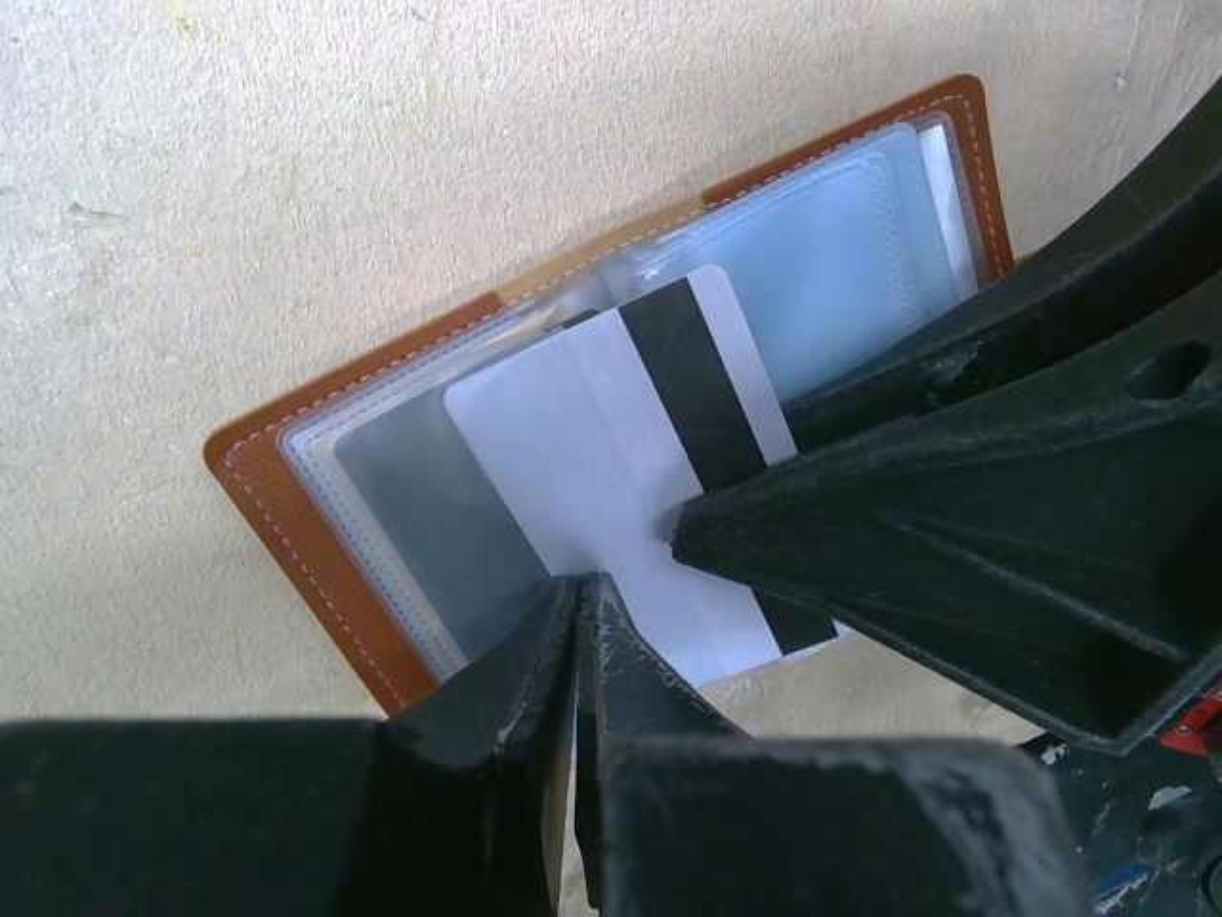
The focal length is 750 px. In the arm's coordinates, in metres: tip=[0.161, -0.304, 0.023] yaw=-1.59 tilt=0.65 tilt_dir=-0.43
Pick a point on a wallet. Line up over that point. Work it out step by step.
Wallet: pixel (354, 472)
Where the gripper would land: (566, 569)
Offset right in the picture ≈ -0.041 m
Offset up in the picture ≈ 0.026 m
Picture right, in the arm's axes = (cos(yaw), sin(yaw)) = (cos(-1.59), sin(-1.59)) = (-0.019, -1.000)
Picture up, in the arm's axes = (-sin(yaw), cos(yaw)) = (1.000, -0.019)
Move = offset right * picture right + offset up * picture up = -0.041 * (-0.019, -1.000) + 0.026 * (1.000, -0.019) = (0.027, 0.041) m
New position = tip + move = (0.161, -0.304) + (0.027, 0.041) = (0.188, -0.263) m
Distance to move = sqrt(0.027^2 + 0.041^2) = 0.049 m
Lined up before moving (within 0.02 m)? 0.049 >= 0.02, so no
